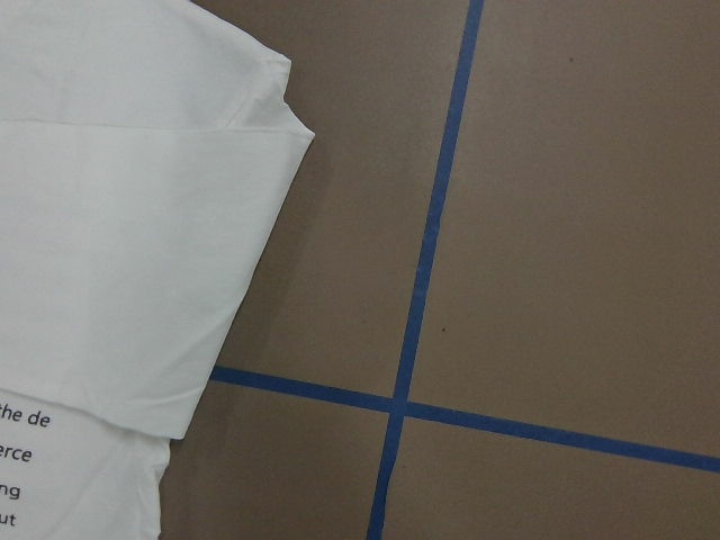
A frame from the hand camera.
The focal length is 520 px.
> At what distance from the camera does the surface at x=506, y=296 appear?
35.9 centimetres
> What depth does the camera see the surface at x=593, y=250 at?
36.4 centimetres
> distance from camera to the surface at x=17, y=267?
34.4 centimetres
